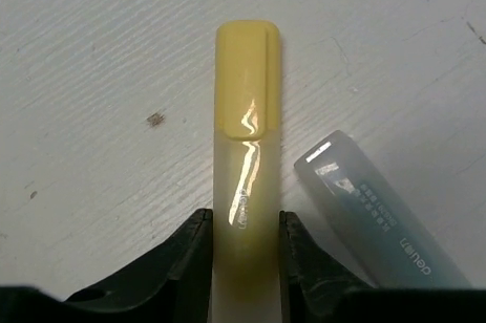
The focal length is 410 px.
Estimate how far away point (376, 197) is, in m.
0.14
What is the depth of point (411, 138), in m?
0.15
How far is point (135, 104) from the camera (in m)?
0.16
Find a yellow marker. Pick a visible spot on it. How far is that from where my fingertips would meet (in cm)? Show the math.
Where the fingertips would meet: pixel (247, 221), depth ≈ 14.9 cm
Yellow marker: pixel (247, 100), depth ≈ 14.0 cm
Ahead = object depth − fingertip depth = 14.0 − 14.9 = -0.9 cm
Right of the fingertips ≈ 0.0 cm
Down from the fingertips ≈ -4.2 cm
Total distance = √(ahead² + right² + down²) = √((-0.9)² + 0.0² + (-4.2)²) = 4.3 cm
